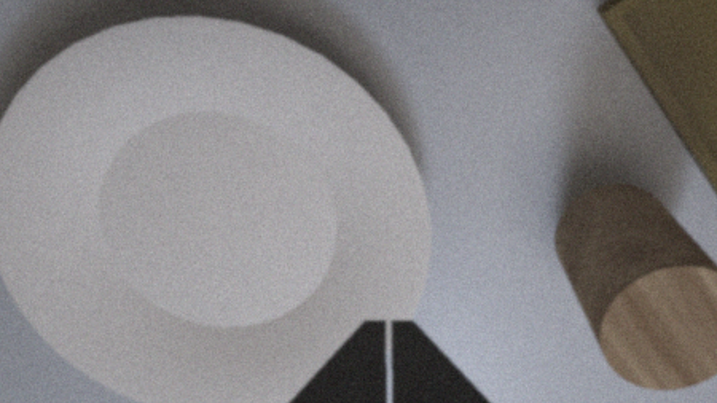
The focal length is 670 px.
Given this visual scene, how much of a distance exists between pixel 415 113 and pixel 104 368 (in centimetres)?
16.1

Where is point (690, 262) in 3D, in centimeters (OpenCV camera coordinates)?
(9.8, 1.8, 19.4)

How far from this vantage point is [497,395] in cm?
29.1

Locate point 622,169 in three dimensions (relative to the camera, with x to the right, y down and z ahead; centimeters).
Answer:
(9.9, -1.2, 24.7)

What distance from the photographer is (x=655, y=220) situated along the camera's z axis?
0.720ft

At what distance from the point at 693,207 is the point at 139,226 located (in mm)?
213

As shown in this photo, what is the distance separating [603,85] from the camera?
23.4 cm

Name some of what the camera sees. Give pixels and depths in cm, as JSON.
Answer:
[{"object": "plate", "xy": [203, 214], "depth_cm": 25.9}, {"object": "cylinder", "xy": [649, 289], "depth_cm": 19.5}]

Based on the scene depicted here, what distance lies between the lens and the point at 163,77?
23.0 centimetres

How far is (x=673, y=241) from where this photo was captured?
8.10 inches

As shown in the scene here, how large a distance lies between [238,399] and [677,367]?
0.551 ft

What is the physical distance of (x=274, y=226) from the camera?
0.259 metres

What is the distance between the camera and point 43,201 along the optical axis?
0.251m

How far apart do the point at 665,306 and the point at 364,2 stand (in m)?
0.137

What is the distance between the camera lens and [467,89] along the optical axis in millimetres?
238
